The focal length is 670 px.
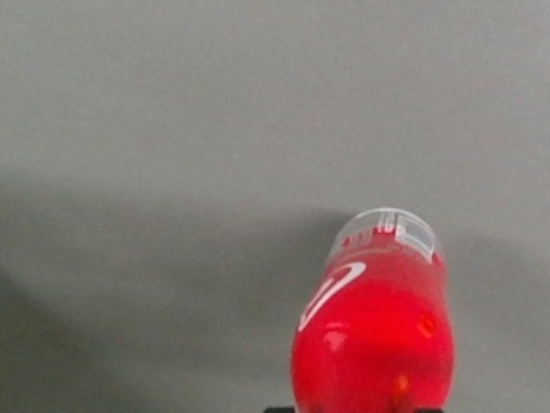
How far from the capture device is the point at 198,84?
1.263 feet

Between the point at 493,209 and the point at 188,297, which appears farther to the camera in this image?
the point at 188,297

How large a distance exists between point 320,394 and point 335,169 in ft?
0.733

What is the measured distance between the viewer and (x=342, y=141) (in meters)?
0.377

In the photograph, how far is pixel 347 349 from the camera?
0.578ft

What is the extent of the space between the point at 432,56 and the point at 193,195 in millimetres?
158

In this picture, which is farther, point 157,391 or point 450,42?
point 157,391

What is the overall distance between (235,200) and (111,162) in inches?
2.91

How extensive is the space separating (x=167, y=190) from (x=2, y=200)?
0.100 metres

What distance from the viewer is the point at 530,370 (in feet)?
1.274

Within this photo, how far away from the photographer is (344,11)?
1.180 feet

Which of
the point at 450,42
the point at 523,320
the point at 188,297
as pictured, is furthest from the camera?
the point at 188,297

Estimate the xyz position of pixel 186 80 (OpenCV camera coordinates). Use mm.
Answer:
(-48, -70, 386)

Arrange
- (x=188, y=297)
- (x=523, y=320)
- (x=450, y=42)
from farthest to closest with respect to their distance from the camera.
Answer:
(x=188, y=297) → (x=523, y=320) → (x=450, y=42)

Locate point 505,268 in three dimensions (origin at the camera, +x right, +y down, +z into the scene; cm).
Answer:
(13.5, 3.6, 37.6)

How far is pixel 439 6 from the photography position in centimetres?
34.9

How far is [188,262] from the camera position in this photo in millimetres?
413

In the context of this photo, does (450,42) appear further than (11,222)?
No

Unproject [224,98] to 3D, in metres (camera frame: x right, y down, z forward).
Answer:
(-0.027, -0.060, 0.384)

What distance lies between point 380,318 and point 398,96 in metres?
0.208

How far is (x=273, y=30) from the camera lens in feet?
1.212

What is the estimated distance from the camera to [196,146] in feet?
1.293

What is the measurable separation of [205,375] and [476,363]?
6.65 inches
